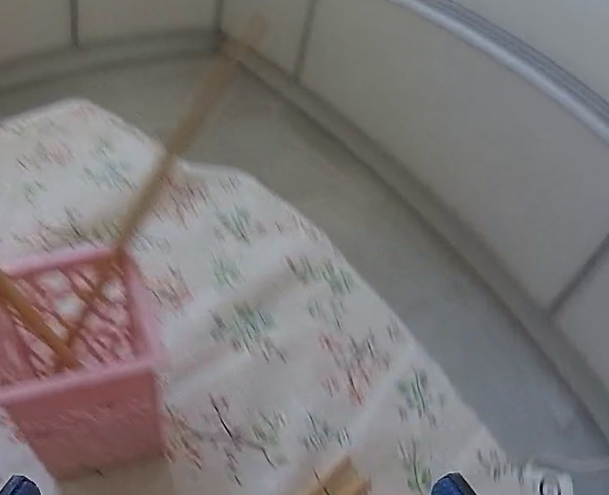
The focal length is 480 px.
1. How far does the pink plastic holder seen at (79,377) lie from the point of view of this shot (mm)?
Around 166 mm
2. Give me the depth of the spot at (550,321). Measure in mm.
Around 720 mm
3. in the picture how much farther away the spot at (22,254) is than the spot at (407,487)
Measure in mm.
Around 49 mm
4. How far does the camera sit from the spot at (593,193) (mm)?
Around 592 mm
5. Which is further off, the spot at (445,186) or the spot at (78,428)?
The spot at (445,186)
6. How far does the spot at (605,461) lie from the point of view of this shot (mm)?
Around 639 mm
